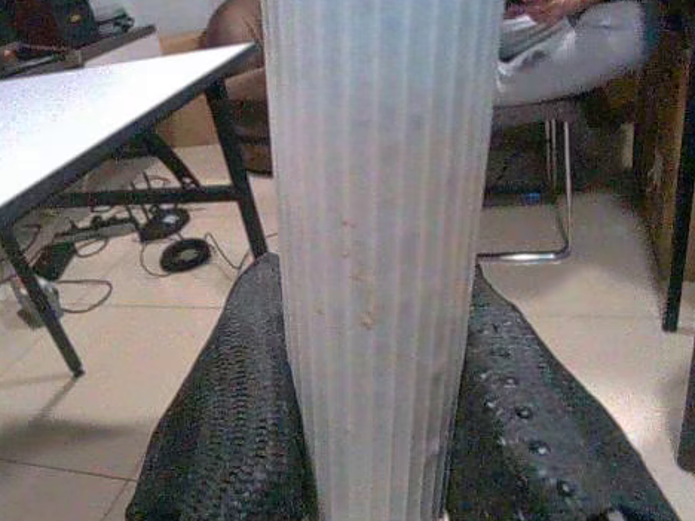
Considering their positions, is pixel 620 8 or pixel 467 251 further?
pixel 620 8

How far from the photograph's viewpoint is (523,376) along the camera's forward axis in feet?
0.223

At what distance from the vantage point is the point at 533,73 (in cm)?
121.4

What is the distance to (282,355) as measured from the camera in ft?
0.229

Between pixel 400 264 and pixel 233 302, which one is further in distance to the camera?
pixel 233 302

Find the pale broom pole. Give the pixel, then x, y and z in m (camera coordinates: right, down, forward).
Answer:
[383, 183], at (0.003, -0.007, 0.055)

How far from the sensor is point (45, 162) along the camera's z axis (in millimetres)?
584

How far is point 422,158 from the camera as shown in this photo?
5.5cm

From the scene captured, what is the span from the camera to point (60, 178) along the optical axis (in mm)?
573

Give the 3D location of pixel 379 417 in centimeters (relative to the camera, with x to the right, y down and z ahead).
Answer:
(0.3, 1.6, 6.4)

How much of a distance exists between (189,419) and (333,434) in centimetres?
1.6

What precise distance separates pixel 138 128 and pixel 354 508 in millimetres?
671

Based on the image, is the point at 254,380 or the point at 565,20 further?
the point at 565,20

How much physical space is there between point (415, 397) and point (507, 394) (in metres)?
0.010

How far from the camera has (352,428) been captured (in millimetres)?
65

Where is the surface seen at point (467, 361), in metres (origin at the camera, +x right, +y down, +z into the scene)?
(0.014, 0.012, 0.071)

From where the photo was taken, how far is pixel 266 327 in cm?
7.2

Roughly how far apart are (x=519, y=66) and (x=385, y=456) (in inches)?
50.44
